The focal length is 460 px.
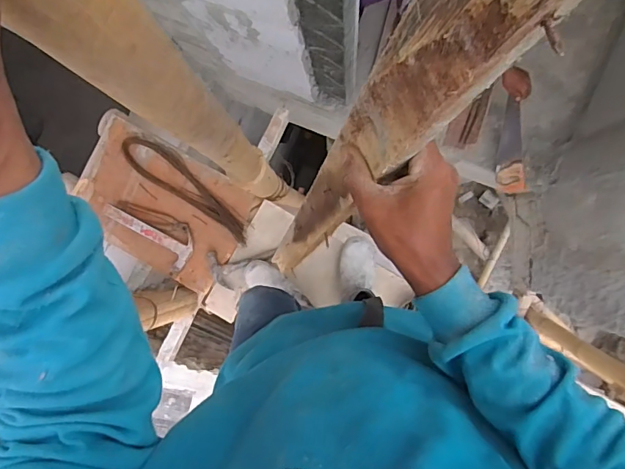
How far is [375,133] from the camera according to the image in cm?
33.8

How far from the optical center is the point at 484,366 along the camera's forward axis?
34.7 centimetres

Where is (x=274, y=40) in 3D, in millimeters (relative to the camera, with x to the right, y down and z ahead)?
(-129, -634, 1516)

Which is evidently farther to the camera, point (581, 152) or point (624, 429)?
point (581, 152)

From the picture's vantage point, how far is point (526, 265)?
87.07 inches

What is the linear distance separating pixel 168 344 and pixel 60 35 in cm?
128.2

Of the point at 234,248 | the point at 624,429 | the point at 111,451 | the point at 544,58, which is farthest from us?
the point at 544,58

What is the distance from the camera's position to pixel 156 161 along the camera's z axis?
129.1cm

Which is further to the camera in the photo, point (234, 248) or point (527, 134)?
point (527, 134)

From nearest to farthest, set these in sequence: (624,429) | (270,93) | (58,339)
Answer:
(58,339) < (624,429) < (270,93)

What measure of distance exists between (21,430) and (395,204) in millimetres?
289

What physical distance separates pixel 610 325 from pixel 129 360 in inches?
63.40

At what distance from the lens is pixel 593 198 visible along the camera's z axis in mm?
1634

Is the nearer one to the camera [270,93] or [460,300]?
[460,300]

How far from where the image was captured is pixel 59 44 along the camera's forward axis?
25.6cm

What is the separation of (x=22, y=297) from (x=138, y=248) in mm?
1144

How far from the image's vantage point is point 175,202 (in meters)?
1.305

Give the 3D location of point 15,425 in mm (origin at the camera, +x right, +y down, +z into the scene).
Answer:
(-171, 110, 253)

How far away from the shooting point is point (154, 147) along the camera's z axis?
128.7 centimetres

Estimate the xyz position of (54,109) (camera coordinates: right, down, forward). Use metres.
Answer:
(-1.423, -0.690, 2.459)

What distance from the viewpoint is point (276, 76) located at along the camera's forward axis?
182.8 centimetres

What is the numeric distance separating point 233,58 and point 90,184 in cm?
84.4

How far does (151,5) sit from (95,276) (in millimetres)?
1573
